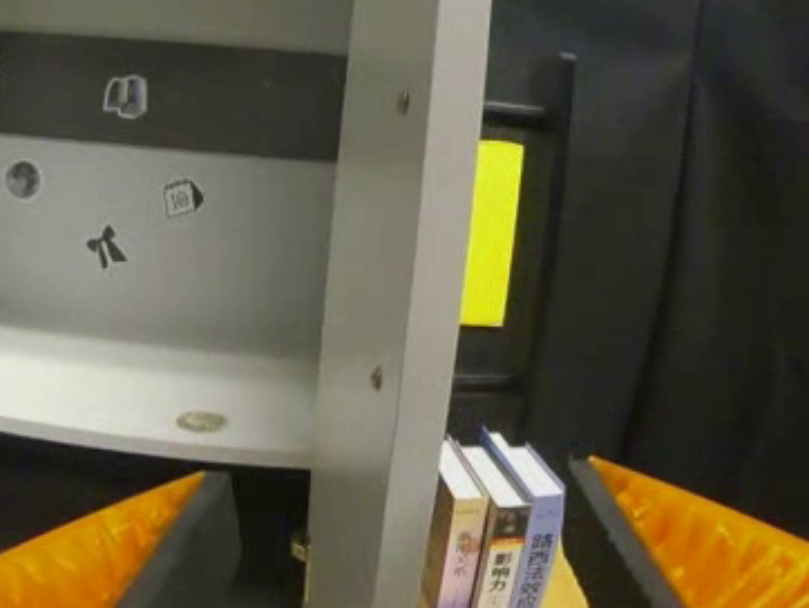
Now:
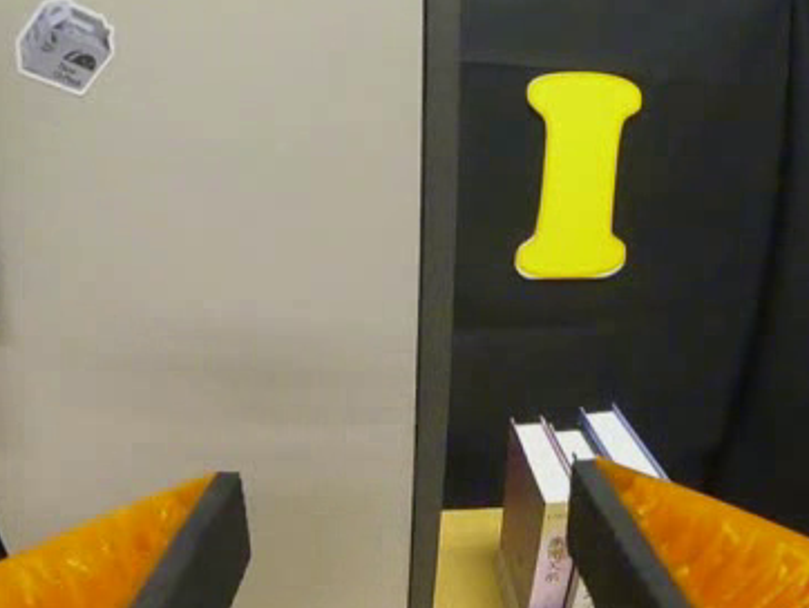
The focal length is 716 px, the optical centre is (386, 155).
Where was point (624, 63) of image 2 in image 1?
[534, 137]
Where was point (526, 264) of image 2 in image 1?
hidden
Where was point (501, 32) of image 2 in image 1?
hidden
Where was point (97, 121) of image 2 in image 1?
moved
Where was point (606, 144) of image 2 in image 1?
[510, 209]
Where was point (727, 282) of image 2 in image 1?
[616, 338]
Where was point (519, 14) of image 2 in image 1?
hidden
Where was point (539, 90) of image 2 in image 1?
hidden
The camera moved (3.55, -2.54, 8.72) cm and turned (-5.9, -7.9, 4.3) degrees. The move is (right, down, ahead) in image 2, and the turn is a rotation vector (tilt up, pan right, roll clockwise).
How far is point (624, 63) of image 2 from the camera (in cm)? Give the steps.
Same point in image 1: (534, 137)
Lens distortion: too large to triangulate
Estimated depth ≈ 100.4 cm
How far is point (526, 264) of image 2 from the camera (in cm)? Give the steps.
Same point in image 1: hidden, so can't triangulate
Estimated depth ≈ 102.9 cm
